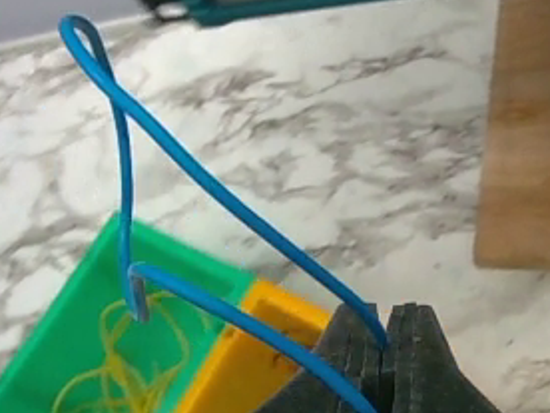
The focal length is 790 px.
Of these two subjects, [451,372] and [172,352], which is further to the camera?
[172,352]

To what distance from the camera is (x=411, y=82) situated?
579mm

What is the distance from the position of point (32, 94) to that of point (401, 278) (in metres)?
0.413

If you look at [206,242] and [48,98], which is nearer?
[206,242]

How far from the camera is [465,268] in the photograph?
489mm

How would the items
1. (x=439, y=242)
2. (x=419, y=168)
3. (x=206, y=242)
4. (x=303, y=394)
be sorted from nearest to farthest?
(x=303, y=394)
(x=439, y=242)
(x=419, y=168)
(x=206, y=242)

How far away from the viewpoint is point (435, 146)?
0.543m

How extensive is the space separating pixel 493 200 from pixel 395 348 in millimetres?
395

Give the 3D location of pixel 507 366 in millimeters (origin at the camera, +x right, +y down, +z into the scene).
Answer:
(137, 95, 448)

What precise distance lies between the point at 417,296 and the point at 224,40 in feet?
1.001

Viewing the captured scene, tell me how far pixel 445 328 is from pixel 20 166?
41.0 centimetres

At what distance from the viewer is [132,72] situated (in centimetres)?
71.4

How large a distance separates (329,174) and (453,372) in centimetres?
47.0

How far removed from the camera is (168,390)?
515mm

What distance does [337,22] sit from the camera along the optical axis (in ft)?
2.103

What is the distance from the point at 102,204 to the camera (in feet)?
2.136

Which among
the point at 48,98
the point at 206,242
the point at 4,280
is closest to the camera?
the point at 206,242

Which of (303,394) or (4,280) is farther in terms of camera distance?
(4,280)

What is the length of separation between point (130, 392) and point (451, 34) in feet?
1.118

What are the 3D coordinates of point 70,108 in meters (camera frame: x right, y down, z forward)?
(-0.173, -0.085, 0.723)

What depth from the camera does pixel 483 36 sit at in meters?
0.572

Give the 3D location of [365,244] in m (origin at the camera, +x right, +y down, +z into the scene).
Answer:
(0.062, 0.026, 0.530)

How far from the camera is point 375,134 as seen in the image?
0.570m
